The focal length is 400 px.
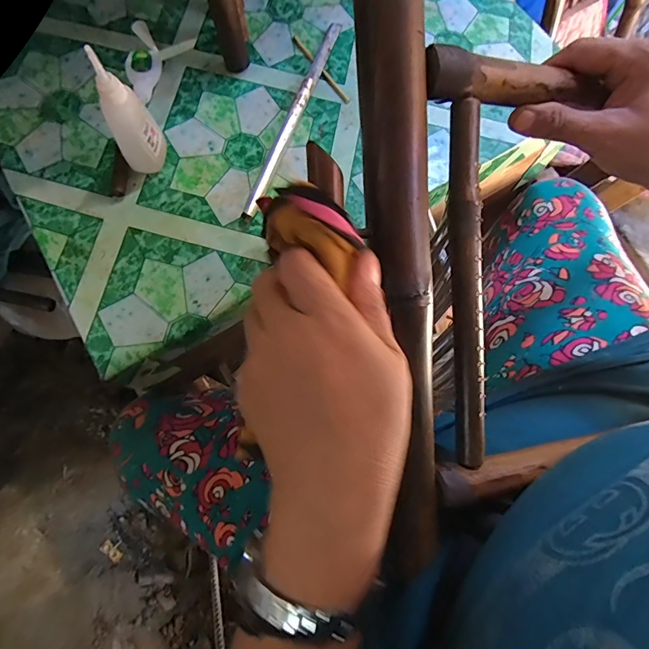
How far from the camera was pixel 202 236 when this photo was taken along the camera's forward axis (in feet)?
1.140

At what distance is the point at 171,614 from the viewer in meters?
0.725

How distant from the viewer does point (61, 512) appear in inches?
28.50

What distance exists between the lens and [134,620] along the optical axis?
685 mm

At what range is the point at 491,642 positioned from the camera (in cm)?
17.9

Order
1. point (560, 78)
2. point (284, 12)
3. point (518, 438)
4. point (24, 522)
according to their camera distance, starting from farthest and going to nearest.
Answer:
1. point (24, 522)
2. point (284, 12)
3. point (518, 438)
4. point (560, 78)

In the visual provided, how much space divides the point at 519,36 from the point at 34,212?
1.666ft

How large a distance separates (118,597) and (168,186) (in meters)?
0.716

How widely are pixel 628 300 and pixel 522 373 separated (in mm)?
137

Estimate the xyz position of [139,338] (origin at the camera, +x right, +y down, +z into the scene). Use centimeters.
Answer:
(-15.0, 1.2, 32.1)

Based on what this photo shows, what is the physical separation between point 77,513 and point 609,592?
0.845m

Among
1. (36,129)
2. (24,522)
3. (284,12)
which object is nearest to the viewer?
(36,129)

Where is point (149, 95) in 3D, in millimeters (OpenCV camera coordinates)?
(-168, -219, 380)

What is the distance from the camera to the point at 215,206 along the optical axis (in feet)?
1.168

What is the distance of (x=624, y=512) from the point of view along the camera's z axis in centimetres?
18.9

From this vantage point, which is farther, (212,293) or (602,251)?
(602,251)

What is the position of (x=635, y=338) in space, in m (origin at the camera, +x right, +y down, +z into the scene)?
(0.307, 0.014, 0.393)

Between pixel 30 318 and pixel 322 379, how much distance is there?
0.447 m

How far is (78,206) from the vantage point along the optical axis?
35.2 centimetres

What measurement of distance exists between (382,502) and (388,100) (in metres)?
0.207

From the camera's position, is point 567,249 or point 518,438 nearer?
point 518,438

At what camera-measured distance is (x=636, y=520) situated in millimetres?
182
